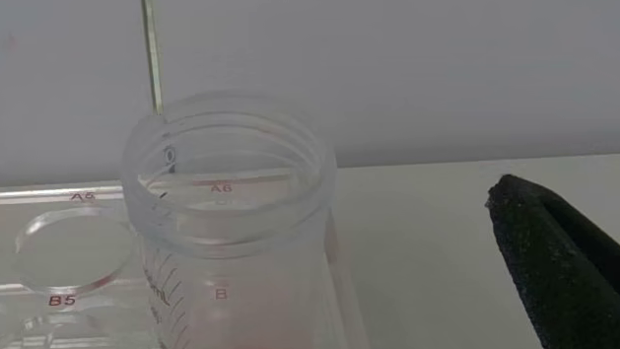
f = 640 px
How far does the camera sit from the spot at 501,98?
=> Approximately 30.3 cm
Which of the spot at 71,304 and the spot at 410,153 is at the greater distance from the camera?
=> The spot at 410,153
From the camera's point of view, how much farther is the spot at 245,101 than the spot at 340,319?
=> Approximately 4.0 cm
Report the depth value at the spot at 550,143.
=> Approximately 32.4 cm
